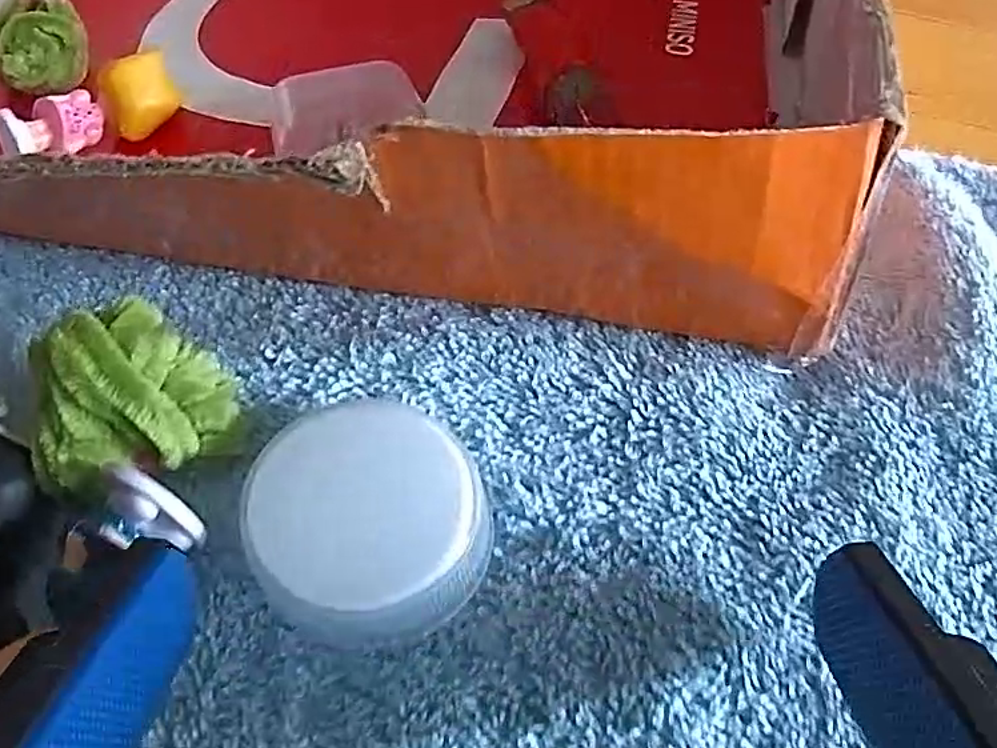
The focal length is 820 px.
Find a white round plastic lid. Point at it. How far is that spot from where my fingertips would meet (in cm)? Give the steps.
Where the fingertips would meet: at (507, 551), depth ≈ 12.9 cm
White round plastic lid: at (368, 520), depth ≈ 11.9 cm
Forward = object depth − fingertip depth = 11.9 − 12.9 = -1.0 cm
Right of the fingertips ≈ -2.1 cm
Down from the fingertips ≈ -0.7 cm
Distance = √(forward² + right² + down²) = √((-1.0)² + (-2.1)² + (-0.7)²) = 2.4 cm
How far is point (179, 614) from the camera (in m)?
0.10
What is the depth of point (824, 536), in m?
0.12
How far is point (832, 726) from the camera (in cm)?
10.4
